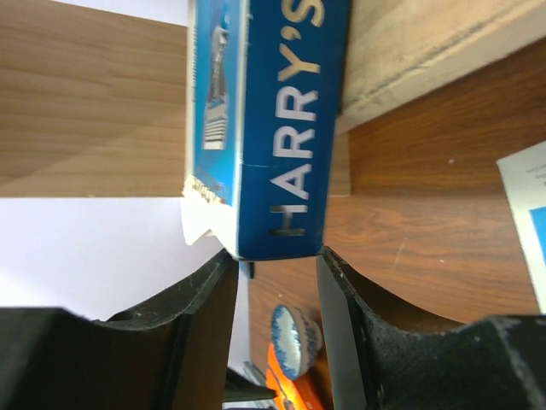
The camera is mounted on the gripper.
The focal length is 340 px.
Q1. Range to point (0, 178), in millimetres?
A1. 311 millimetres.

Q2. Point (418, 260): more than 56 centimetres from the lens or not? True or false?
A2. False.

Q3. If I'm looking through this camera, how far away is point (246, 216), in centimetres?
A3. 10.7 centimetres.

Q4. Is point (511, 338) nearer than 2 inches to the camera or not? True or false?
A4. True.

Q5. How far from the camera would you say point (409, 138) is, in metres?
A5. 0.366 metres.

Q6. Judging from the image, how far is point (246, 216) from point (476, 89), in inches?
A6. 11.2 inches.

